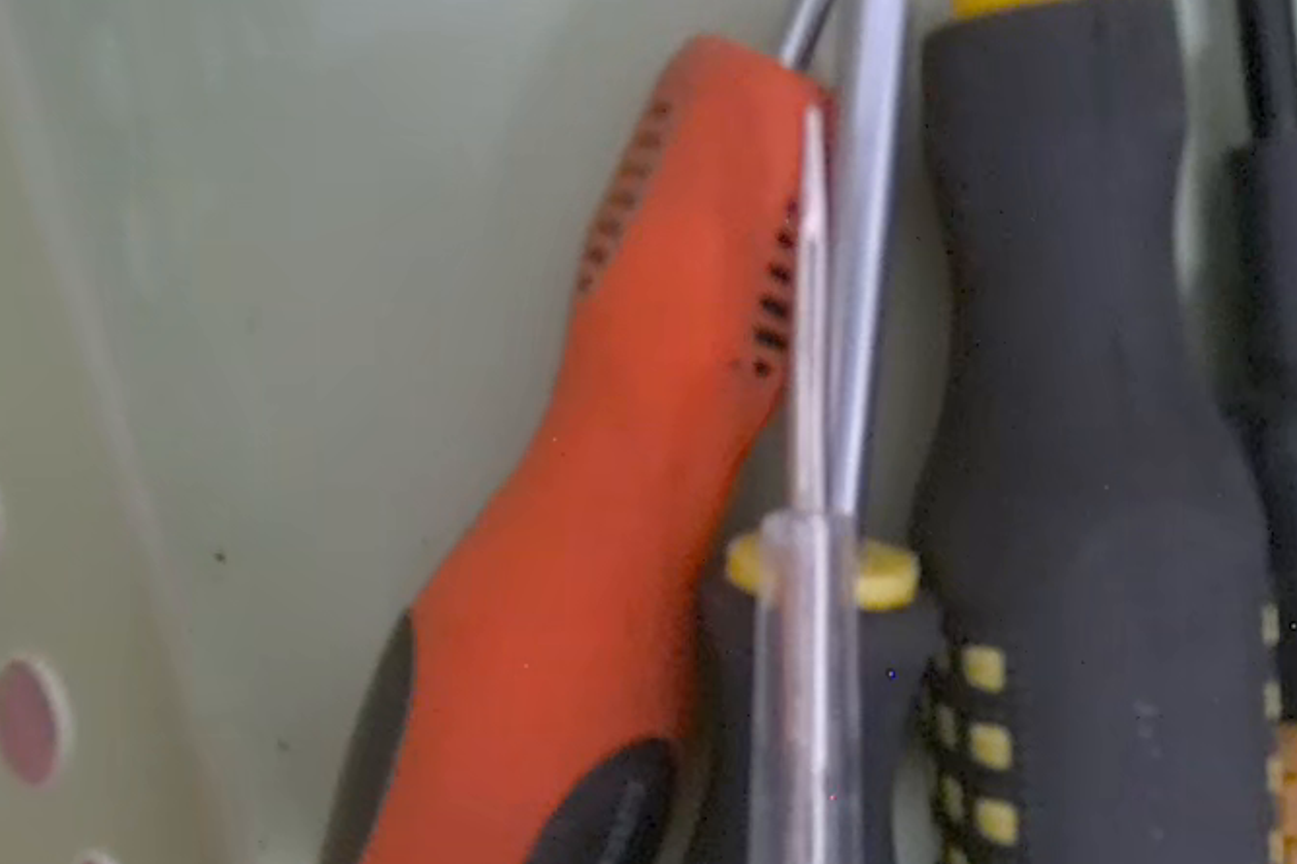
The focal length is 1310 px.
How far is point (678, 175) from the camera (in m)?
0.097
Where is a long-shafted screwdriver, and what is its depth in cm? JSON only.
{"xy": [1092, 529], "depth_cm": 9.7}
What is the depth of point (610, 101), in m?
0.107
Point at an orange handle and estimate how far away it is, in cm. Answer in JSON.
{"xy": [534, 682], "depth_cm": 9.9}
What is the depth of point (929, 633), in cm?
10.0
